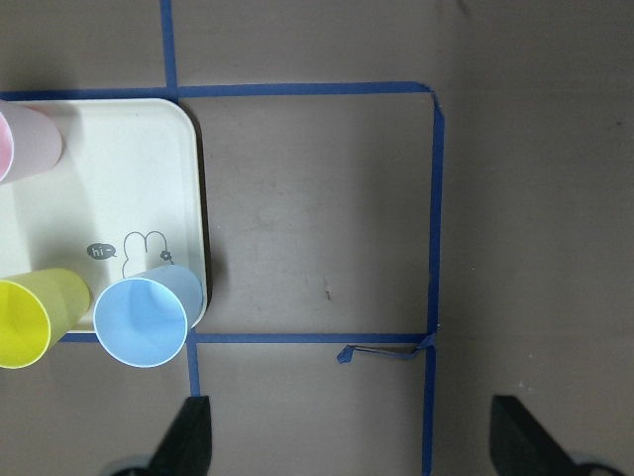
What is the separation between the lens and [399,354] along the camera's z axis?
0.460 metres

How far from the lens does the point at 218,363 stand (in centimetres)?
46.9

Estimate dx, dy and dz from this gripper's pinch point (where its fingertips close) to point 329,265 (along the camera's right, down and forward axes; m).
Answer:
(-0.003, -0.033, 0.284)

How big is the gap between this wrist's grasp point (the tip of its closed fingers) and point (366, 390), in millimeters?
325

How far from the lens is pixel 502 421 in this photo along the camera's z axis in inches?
5.35

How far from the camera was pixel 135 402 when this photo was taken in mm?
480

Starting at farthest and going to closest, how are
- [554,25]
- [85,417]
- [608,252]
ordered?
[85,417] → [608,252] → [554,25]

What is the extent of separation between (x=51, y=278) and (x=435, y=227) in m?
0.352

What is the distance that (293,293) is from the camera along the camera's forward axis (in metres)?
0.451

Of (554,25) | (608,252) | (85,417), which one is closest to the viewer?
(554,25)

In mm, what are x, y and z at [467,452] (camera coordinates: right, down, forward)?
(154, 222, 480)

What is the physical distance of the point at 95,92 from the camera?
418 millimetres

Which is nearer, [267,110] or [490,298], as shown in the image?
[267,110]

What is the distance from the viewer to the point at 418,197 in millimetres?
428

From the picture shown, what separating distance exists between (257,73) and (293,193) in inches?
4.39

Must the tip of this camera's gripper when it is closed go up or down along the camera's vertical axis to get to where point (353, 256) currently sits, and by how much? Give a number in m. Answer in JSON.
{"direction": "up", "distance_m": 0.042}

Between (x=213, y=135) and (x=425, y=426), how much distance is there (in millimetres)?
360

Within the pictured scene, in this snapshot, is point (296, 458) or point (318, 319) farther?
point (296, 458)

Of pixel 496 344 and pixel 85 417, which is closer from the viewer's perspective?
pixel 496 344

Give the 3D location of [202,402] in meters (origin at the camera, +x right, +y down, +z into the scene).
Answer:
(-0.035, 0.048, 0.137)

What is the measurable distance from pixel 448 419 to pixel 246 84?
385mm

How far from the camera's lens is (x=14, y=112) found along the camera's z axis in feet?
1.191

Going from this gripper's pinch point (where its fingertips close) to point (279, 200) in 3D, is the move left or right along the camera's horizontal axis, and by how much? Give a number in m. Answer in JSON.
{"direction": "left", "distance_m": 0.050}

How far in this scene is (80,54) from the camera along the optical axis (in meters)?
0.412

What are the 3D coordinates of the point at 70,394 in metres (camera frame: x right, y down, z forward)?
(-0.261, 0.162, 0.481)

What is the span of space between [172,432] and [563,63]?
1.406ft

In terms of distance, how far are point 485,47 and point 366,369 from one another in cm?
32.1
